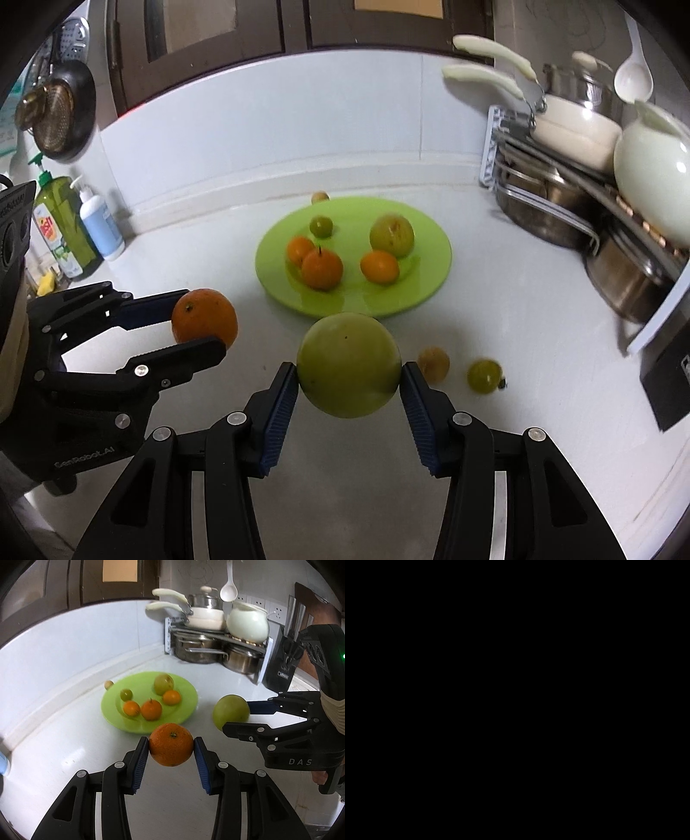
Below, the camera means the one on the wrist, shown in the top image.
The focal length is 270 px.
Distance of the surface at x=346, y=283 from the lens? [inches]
10.5 inches.
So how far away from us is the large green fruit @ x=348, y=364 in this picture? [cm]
10.0 centimeters.
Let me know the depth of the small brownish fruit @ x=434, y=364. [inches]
7.1 inches.
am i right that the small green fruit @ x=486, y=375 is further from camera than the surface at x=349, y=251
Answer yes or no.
No.
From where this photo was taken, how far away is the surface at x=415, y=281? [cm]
24.9 centimeters.
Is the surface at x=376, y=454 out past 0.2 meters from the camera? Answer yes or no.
No.
